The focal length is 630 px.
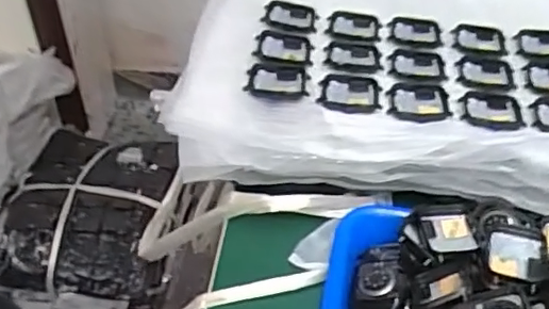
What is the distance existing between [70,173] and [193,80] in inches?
30.78

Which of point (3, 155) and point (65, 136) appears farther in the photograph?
point (65, 136)

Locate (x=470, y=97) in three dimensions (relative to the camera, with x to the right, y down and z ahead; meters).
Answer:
(0.155, -0.045, 0.484)

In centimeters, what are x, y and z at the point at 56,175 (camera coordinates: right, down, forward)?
(-40.3, 3.9, 119.5)

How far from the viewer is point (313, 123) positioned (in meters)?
0.457

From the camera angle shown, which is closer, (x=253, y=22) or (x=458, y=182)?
(x=458, y=182)

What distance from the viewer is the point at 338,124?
454mm

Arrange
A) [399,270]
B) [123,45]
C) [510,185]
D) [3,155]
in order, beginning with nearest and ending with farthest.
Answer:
[399,270] → [510,185] → [3,155] → [123,45]

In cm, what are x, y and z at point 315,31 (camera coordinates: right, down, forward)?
(3.6, -10.8, 54.7)

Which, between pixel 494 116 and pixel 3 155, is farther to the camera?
pixel 3 155

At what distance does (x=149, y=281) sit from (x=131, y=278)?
0.103 ft

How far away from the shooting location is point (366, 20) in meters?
0.562

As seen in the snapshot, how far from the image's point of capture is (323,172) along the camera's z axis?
0.461 metres

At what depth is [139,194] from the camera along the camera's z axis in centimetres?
118.9

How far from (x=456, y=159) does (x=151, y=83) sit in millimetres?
1393

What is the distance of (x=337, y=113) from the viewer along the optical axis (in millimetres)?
463

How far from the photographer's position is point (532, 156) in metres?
0.421

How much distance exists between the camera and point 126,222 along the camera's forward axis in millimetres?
1132

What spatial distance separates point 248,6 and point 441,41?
17.7 centimetres

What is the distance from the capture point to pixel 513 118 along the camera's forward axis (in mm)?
468

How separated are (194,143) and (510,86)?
0.255 m

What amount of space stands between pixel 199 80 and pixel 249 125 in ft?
0.198

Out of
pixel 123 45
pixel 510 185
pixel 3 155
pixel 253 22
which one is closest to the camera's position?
pixel 510 185
